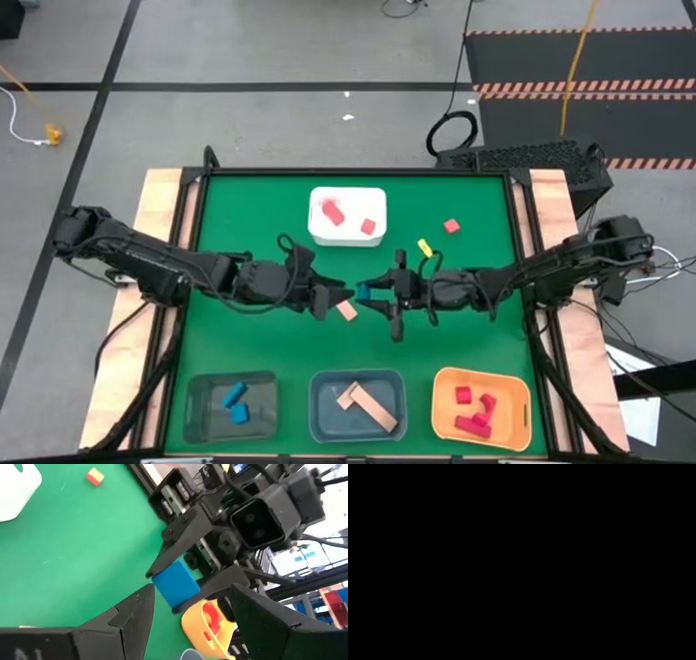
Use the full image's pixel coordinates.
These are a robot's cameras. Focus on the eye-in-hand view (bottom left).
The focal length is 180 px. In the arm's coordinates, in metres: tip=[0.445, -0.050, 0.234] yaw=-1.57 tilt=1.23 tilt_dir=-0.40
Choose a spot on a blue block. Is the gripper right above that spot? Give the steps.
Blue block: at (175, 584)
Going straight down, the gripper lands at: (55, 654)
Offset right in the image ~ 0.014 m
Offset up in the image ~ 0.027 m
Image right, in the arm's axes = (cos(yaw), sin(yaw)) = (cos(-1.57), sin(-1.57)) = (0.001, -1.000)
Image up, in the arm's axes = (-sin(yaw), cos(yaw)) = (1.000, 0.001)
Move = offset right * image right + offset up * image up = 0.014 * (0.001, -1.000) + 0.027 * (1.000, 0.001) = (0.027, -0.014) m
New position = tip + move = (0.445, -0.050) + (0.027, -0.014) = (0.472, -0.064) m
Distance to move = sqrt(0.027**2 + (-0.014)**2) = 0.030 m
Lined up (within 0.02 m)? 0.030 >= 0.02, so no
